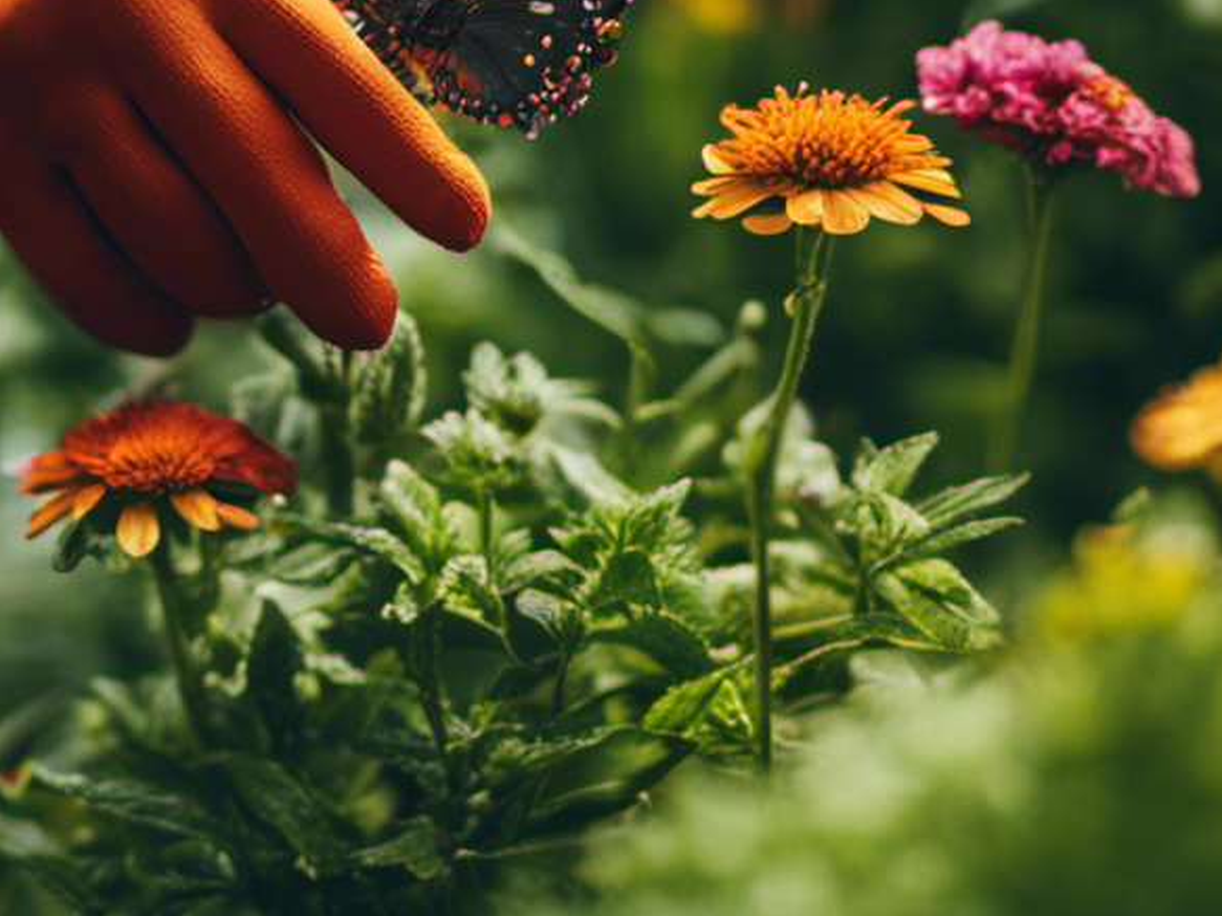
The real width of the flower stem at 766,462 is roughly 5 mm.
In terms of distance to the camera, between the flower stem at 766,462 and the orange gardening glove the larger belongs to the orange gardening glove.
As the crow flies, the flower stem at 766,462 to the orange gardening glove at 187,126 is 161 mm.
